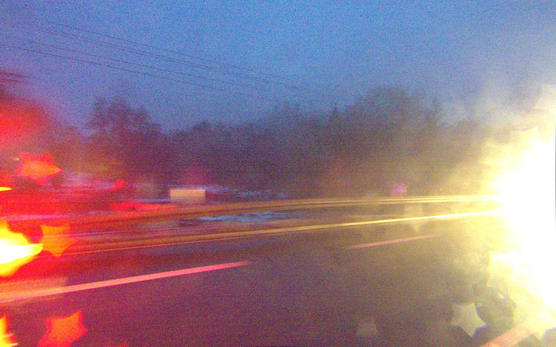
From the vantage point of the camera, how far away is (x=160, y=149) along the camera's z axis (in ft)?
260

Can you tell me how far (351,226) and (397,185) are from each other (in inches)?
844

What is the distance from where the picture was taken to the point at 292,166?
190ft

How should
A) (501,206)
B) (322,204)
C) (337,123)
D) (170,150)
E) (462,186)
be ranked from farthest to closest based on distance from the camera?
(170,150), (337,123), (462,186), (501,206), (322,204)

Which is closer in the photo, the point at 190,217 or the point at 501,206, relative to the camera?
the point at 190,217

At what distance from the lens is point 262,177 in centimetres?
7247

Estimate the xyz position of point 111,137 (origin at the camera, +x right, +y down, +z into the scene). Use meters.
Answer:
(-42.58, -9.31, 72.23)

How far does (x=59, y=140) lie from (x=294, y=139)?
51625mm

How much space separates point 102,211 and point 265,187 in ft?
220

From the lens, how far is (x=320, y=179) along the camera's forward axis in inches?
1149

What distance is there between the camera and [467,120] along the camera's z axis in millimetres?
26556

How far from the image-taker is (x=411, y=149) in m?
64.7

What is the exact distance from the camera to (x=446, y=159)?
34.0 m

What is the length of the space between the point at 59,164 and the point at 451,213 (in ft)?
254

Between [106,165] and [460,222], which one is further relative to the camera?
[106,165]

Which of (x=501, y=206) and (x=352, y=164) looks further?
(x=352, y=164)

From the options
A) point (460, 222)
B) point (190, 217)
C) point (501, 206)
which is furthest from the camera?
point (501, 206)

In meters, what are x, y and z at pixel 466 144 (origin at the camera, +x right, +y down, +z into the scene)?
(17.43, -2.77, 26.71)

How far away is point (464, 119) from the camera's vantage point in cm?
2670

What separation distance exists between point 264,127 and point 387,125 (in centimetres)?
2962

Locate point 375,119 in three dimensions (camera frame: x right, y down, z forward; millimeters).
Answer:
(20243, -11409, 60387)

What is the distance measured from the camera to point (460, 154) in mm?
26799

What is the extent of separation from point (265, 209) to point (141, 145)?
77628 mm
